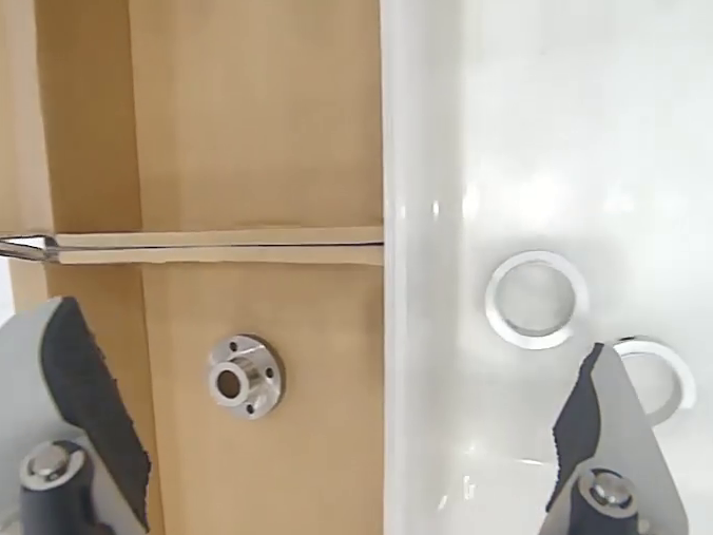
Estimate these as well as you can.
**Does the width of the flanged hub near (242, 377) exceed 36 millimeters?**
yes

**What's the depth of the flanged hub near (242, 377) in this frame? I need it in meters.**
around 0.308 meters

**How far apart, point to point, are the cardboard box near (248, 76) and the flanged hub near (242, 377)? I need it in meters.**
around 0.181 meters

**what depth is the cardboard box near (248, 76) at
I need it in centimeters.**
around 30.0 centimeters

